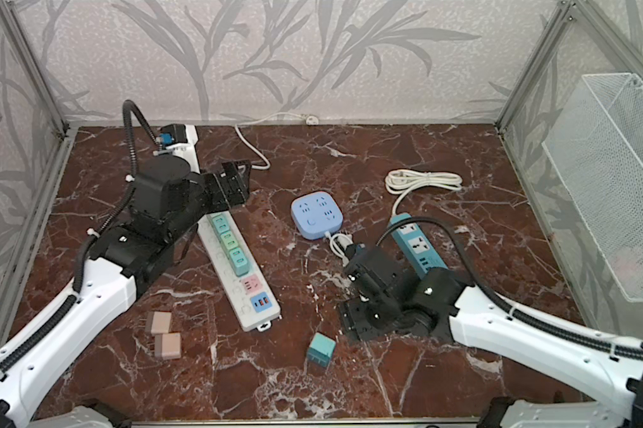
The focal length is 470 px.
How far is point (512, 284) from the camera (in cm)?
95.7
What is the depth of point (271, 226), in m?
1.048
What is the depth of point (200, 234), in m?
1.006
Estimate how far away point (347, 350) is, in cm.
87.3
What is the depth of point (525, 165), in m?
1.214
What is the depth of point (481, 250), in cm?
101.0
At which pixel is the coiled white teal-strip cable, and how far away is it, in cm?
(400, 181), 109.9 cm
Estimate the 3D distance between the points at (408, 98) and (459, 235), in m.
0.397
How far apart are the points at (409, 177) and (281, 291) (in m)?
0.416
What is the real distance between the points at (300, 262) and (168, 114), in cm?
56.0
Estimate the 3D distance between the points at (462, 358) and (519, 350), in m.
0.395
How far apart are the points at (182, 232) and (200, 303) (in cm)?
34.4
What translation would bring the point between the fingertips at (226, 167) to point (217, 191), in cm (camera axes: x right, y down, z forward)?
-0.6, 3.4, -10.1
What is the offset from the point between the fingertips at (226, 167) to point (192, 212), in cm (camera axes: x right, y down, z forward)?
-3.8, 6.2, -13.2
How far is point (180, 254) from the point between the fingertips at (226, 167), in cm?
17.1
